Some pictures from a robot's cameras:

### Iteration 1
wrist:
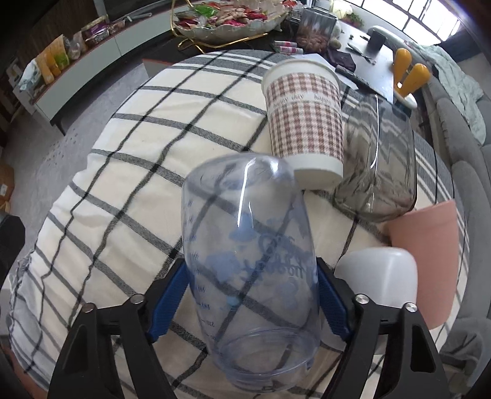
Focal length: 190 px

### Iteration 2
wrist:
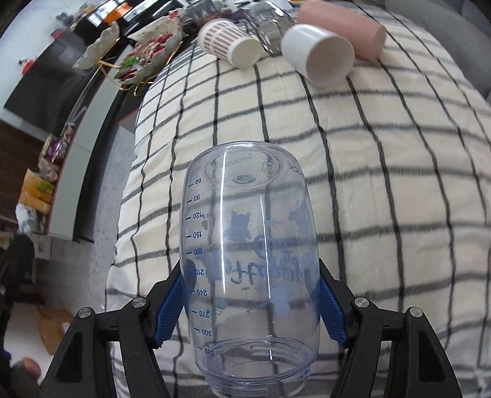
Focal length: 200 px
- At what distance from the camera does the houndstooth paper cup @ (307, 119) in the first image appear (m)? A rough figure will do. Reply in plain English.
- From where the picture was taken, the houndstooth paper cup @ (307, 119) in the first image is about 0.11 metres away.
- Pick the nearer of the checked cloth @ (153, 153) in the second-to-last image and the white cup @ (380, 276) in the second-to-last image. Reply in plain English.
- Weighing the checked cloth @ (153, 153) in the second-to-last image against the white cup @ (380, 276) in the second-to-last image for camera distance, the nearer is the white cup.
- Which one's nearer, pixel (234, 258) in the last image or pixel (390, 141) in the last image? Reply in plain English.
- In the comparison between pixel (234, 258) in the last image and pixel (390, 141) in the last image, the closer to the camera is pixel (234, 258) in the last image.
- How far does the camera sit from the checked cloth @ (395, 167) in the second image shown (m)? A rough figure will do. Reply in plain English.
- The z-distance from the camera to the checked cloth @ (395, 167) in the second image shown is 0.14 metres.
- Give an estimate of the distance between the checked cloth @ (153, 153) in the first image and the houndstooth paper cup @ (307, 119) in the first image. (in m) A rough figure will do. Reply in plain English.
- The distance separating the checked cloth @ (153, 153) in the first image and the houndstooth paper cup @ (307, 119) in the first image is roughly 0.13 metres.
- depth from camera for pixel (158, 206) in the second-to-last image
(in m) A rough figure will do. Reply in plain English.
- Pixel (158, 206) in the second-to-last image is at a depth of 0.14 metres.
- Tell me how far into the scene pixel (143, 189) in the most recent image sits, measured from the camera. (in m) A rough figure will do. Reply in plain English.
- Relative to the camera, pixel (143, 189) in the most recent image sits at a depth of 0.25 metres.
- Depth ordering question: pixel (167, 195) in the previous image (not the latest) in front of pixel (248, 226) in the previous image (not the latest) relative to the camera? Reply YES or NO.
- NO
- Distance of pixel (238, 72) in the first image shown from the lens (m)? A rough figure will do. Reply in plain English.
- The scene depth at pixel (238, 72) in the first image shown is 0.19 metres.
